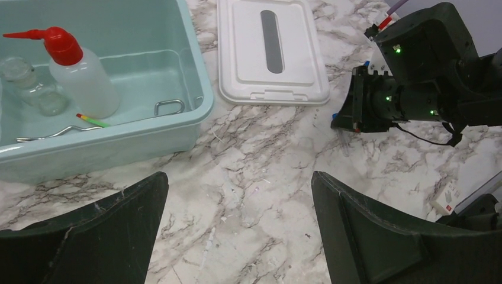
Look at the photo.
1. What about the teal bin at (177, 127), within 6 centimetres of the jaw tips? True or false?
false
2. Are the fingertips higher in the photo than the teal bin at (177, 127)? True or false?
false
